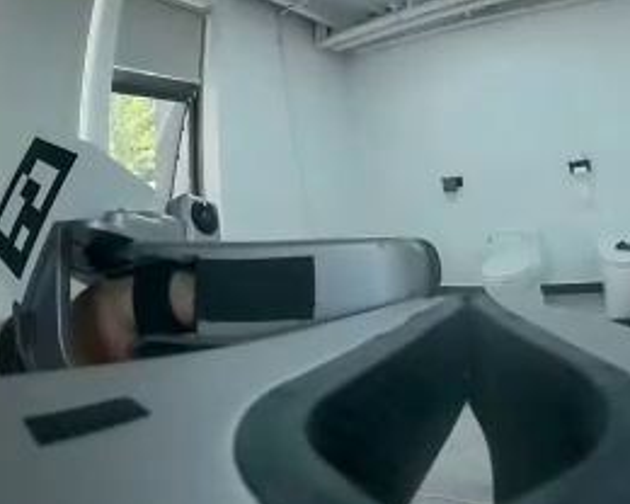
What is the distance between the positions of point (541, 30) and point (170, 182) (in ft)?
10.71

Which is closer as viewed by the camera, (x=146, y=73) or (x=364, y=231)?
(x=146, y=73)

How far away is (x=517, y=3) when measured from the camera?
2.13 m

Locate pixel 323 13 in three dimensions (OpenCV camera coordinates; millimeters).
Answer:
(-67, -2051, 2882)

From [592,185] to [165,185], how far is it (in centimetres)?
334.8

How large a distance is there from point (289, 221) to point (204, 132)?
970 mm

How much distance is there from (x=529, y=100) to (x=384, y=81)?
1470mm

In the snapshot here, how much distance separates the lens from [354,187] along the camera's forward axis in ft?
12.17

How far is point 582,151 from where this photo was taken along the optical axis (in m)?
2.18

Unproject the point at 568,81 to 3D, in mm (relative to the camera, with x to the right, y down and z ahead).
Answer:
(1878, -1233, 2105)

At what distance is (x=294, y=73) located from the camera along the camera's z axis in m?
3.10

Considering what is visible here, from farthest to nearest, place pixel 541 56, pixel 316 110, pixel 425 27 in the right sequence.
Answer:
pixel 316 110, pixel 425 27, pixel 541 56

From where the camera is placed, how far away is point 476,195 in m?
2.90

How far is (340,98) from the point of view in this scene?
11.445ft

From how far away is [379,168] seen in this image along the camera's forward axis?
351.7 cm

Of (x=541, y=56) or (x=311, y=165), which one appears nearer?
(x=541, y=56)

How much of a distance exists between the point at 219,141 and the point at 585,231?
2.85m

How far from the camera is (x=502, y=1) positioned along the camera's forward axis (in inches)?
80.01

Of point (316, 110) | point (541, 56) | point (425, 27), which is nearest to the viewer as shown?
point (541, 56)

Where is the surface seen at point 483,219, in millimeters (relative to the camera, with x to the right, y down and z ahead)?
(1386, -220, 2910)

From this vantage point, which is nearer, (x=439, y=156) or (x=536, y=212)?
(x=536, y=212)

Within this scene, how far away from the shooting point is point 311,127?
3.28m

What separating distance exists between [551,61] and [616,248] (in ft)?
5.16
